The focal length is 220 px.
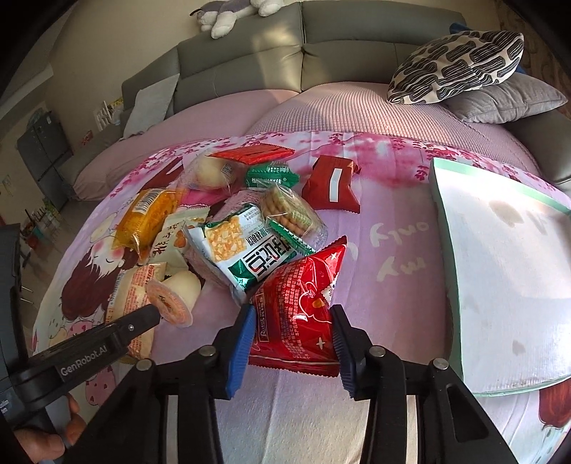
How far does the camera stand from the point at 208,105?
0.749 meters

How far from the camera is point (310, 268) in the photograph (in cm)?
12.5

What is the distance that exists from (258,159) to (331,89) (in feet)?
1.601

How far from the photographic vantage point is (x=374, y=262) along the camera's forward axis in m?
0.166

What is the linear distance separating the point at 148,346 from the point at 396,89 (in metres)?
0.635

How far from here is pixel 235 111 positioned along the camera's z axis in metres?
0.590

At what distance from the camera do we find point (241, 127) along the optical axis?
0.512 m

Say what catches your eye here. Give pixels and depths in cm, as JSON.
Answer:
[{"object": "dark red packet", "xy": [331, 186], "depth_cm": 20.0}, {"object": "green-white packet", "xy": [242, 253], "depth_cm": 14.5}, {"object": "puffy red packet", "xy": [303, 296], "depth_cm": 11.5}]

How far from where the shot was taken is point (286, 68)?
698 millimetres

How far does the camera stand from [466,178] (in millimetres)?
186

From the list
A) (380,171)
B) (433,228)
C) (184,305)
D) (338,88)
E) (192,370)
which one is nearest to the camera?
(192,370)

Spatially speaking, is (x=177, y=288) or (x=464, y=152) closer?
(x=177, y=288)

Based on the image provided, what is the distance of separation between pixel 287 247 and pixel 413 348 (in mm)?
118

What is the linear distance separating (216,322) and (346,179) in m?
0.175

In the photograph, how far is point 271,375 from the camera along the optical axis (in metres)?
0.128

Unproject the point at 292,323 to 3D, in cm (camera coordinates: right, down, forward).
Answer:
(0.2, 3.6, 10.7)

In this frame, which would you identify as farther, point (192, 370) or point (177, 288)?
point (177, 288)

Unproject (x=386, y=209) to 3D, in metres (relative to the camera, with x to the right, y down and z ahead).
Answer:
(0.095, -0.042, 0.198)
